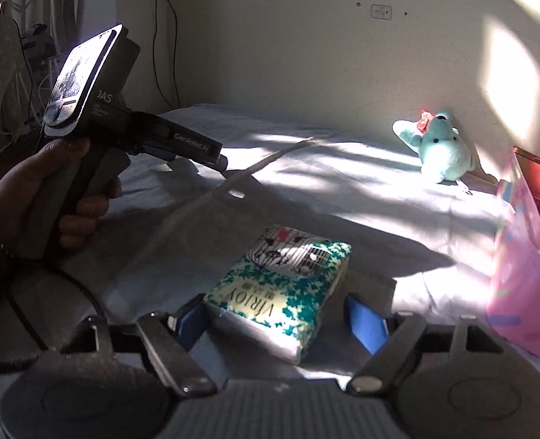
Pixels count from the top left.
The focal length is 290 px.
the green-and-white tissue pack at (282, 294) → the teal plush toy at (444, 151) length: 28.7cm
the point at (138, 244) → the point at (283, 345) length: 14.8cm
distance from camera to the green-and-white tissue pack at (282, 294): 12.1cm
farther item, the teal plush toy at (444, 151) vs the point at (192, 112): The point at (192, 112)
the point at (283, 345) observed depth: 10.9cm
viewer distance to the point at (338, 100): 44.7cm
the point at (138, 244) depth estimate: 20.6cm
